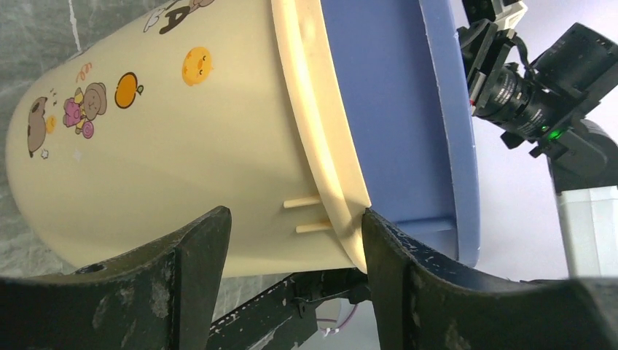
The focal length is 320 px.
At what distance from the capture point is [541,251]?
2.219 feet

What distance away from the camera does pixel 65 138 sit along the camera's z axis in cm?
19.5

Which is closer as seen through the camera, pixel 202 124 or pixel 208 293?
pixel 208 293

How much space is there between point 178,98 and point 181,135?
1.7cm

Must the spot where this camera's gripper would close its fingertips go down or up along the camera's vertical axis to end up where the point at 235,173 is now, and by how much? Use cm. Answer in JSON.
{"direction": "up", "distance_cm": 1.9}

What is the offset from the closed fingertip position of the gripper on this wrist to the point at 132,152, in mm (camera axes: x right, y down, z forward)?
(-86, -30, 15)

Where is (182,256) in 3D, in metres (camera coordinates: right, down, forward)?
(-0.037, 0.023, 0.092)

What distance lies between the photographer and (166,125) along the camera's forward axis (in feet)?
0.490

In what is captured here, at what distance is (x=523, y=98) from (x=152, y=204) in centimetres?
36.7

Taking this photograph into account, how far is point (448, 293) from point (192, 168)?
12.4cm

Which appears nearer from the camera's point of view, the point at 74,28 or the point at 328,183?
the point at 328,183

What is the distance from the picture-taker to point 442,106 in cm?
12.2

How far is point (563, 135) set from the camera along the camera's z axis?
0.330m

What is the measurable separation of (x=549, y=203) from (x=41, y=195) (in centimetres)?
82.6

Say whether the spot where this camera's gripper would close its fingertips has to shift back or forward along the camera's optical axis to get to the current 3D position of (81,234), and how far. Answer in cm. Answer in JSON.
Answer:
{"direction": "forward", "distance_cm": 5.8}

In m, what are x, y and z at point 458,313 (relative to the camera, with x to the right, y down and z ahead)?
(0.026, 0.024, 0.055)

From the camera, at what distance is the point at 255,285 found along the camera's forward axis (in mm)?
497

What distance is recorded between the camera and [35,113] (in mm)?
219

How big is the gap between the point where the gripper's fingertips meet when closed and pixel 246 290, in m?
0.377

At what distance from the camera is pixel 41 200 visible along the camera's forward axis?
0.213m

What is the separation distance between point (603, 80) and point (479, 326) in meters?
0.394

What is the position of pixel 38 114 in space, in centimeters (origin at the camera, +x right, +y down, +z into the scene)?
(-18.8, -4.3, 21.6)

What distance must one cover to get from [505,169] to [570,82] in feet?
1.367

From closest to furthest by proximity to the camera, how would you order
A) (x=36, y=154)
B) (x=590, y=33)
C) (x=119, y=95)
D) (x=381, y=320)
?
(x=381, y=320) < (x=119, y=95) < (x=36, y=154) < (x=590, y=33)

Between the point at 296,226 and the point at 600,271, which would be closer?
the point at 296,226

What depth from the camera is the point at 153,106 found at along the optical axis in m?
0.152

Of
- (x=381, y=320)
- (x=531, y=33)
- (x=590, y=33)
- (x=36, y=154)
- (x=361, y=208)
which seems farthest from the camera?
(x=531, y=33)
